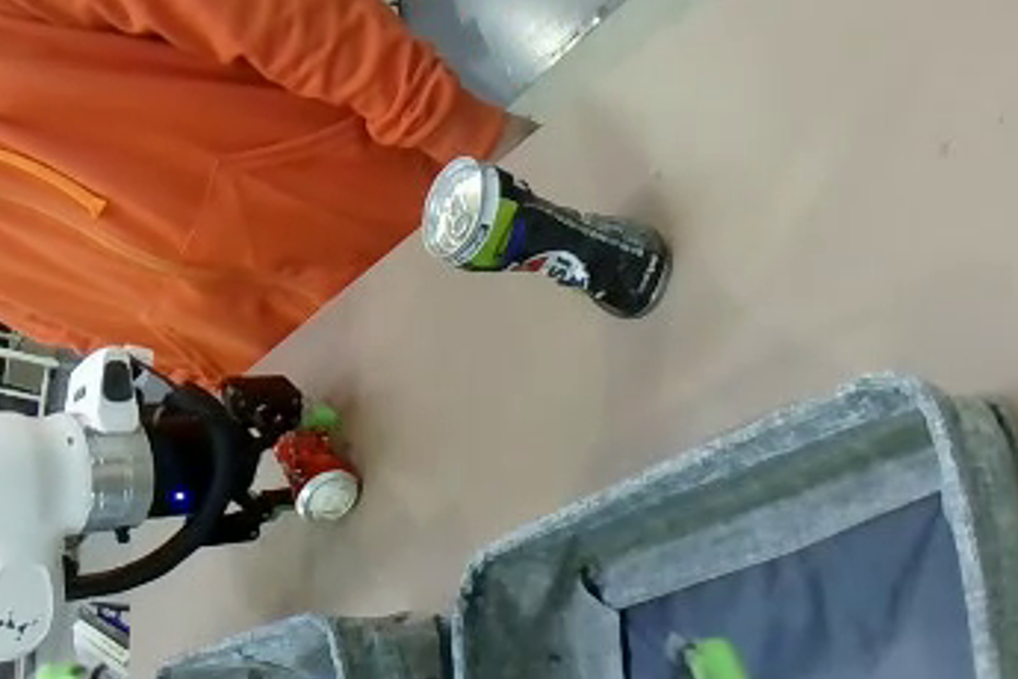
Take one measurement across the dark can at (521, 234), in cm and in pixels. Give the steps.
True size ≈ 14.3 cm
Edges: (426, 198), (666, 289)
Size in pixels = √((666 - 426)² + (289 - 198)²) = 257 px
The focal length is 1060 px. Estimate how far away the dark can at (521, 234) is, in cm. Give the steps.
Depth = focal length × true size / size in pixels = 1060 × 14.3 / 257 = 59.0 cm
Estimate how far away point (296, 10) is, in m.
0.869
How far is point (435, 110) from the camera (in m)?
0.938
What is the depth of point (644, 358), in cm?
57.6
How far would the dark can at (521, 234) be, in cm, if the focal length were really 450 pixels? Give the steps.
Depth = focal length × true size / size in pixels = 450 × 14.3 / 257 = 25.0 cm
